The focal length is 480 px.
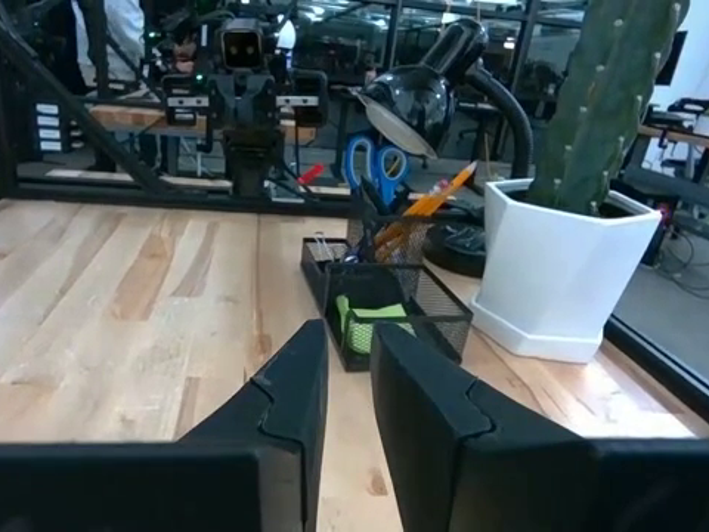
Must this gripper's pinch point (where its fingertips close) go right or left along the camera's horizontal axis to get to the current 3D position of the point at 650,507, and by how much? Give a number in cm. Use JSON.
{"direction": "right", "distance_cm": 2.1}

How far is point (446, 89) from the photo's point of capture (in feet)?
1.874

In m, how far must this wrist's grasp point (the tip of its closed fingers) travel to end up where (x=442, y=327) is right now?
0.297

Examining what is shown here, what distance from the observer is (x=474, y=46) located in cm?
56.4

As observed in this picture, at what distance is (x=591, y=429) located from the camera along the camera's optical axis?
370 millimetres

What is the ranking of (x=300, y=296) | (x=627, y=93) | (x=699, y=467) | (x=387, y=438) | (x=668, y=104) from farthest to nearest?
(x=668, y=104) > (x=300, y=296) > (x=627, y=93) > (x=387, y=438) > (x=699, y=467)

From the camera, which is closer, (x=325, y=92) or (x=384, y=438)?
(x=384, y=438)

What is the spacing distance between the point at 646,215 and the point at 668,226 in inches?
131.89

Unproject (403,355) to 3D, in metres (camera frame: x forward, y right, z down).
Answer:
(0.087, 0.009, 0.016)

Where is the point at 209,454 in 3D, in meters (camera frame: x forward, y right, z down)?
(0.033, -0.010, 0.013)

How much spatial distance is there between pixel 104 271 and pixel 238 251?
16.0 centimetres

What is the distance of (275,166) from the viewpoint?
741 mm

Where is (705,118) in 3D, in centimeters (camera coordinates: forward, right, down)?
(328.8, 226.7, -95.5)

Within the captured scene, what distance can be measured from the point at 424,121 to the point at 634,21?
0.232 m

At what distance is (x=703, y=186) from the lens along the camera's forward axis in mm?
3183

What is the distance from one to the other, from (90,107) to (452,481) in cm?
186.2

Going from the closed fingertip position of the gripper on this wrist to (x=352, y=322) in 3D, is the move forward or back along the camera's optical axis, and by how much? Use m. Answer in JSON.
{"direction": "forward", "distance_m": 0.262}

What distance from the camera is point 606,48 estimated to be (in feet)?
1.248

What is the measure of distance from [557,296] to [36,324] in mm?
446

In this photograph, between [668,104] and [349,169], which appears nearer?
[349,169]

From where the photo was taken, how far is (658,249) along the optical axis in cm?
324.0

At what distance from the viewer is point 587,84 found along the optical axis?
0.395 metres

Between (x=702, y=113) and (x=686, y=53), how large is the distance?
792 mm

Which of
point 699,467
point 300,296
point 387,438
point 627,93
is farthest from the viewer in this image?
point 300,296

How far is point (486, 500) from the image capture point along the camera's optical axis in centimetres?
5.7

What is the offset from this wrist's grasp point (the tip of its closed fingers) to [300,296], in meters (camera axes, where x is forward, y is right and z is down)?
(0.394, -0.059, 0.014)

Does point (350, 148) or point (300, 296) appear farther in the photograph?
point (350, 148)
